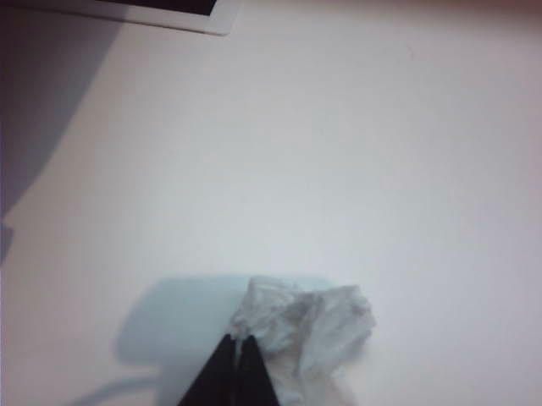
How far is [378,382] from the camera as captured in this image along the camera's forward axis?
129 mm

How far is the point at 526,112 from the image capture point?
0.637 ft

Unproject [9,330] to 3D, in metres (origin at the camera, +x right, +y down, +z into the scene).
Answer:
(-0.093, 0.045, 0.134)

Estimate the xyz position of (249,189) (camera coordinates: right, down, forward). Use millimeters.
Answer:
(-11, -5, 167)

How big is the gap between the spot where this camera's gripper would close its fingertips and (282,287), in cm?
4.7

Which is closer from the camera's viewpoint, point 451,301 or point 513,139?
point 451,301

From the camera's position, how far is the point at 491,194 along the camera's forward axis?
0.552 feet

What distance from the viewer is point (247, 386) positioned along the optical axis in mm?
79

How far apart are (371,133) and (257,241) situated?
0.256ft

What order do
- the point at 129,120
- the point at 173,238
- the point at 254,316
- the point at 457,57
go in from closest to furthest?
1. the point at 254,316
2. the point at 173,238
3. the point at 129,120
4. the point at 457,57

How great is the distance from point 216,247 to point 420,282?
0.080 m

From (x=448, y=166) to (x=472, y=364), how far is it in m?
0.085

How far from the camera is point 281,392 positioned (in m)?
0.121

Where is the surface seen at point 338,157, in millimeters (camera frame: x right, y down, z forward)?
(29, -20, 177)

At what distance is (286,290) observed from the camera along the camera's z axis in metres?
0.139

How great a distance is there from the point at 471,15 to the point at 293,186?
167mm

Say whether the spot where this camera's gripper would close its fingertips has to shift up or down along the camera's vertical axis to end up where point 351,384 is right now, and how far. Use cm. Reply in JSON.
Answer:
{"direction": "down", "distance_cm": 2.4}

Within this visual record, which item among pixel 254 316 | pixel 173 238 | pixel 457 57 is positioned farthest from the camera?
pixel 457 57

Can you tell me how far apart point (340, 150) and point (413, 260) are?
59 mm

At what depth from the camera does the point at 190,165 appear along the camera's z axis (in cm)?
17.2

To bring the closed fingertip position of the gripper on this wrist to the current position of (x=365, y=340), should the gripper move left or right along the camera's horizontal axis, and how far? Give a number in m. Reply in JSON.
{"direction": "right", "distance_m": 0.040}

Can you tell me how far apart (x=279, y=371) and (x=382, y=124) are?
0.402 feet

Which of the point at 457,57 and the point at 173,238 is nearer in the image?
the point at 173,238

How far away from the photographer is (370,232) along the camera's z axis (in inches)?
6.20

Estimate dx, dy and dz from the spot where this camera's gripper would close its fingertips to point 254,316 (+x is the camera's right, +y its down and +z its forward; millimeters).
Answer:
(2, 2, 37)

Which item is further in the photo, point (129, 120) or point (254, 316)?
point (129, 120)

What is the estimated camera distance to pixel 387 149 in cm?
18.0
